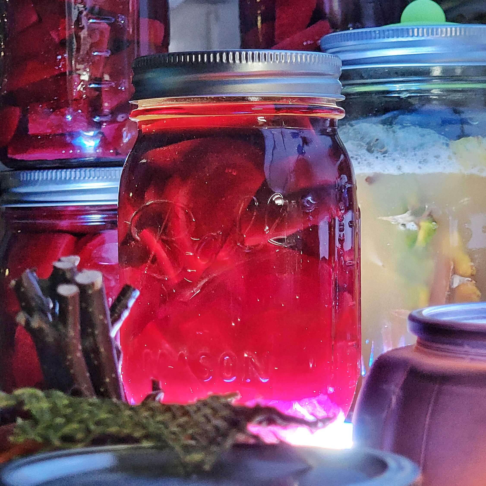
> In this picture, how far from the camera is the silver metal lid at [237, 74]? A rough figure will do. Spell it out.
Thirty-nine centimetres
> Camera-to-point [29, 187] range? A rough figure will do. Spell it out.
Forty-seven centimetres
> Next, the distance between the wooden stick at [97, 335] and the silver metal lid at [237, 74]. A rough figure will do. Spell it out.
Ten centimetres
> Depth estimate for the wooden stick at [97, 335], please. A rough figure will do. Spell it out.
Thirty-nine centimetres
